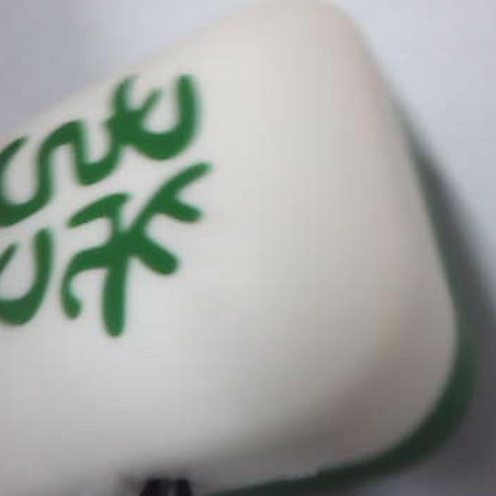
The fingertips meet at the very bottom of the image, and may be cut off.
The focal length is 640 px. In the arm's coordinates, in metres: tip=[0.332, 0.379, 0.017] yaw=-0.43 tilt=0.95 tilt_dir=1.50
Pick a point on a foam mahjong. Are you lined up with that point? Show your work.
Foam mahjong: pixel (192, 274)
Where the gripper would land, going straight down: (203, 489)
Gap right in the image ~ 0.004 m
Gap up in the image ~ 0.033 m
Image right, in the arm's axes = (cos(yaw), sin(yaw)) = (cos(-0.43), sin(-0.43)) = (0.909, -0.417)
Image up, in the arm's axes = (-sin(yaw), cos(yaw)) = (0.417, 0.909)
Move = gap right * image right + gap up * image up = 0.004 * (0.909, -0.417) + 0.033 * (0.417, 0.909) = (0.017, 0.028) m
Target = tip + move = (0.332, 0.379) + (0.017, 0.028) = (0.349, 0.407) m
Distance to move = sqrt(0.017**2 + 0.028**2) = 0.033 m
Lined up (within 0.02 m)? 0.033 >= 0.02, so no
